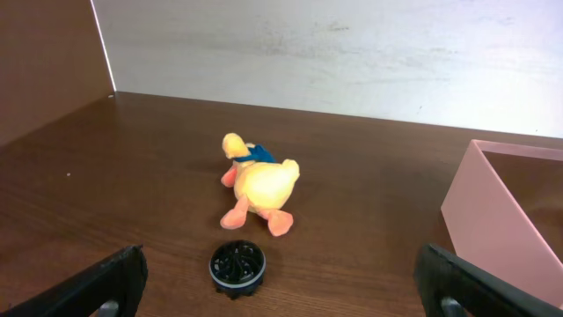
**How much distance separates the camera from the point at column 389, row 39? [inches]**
20.3 inches.

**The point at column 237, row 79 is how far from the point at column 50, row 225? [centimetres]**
I get 41.7 centimetres.

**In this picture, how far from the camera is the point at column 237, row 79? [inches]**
Depth: 24.2 inches.

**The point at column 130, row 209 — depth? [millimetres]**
352 millimetres.

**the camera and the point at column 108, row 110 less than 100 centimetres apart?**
Yes.

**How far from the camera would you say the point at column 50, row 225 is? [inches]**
Depth: 12.9 inches.

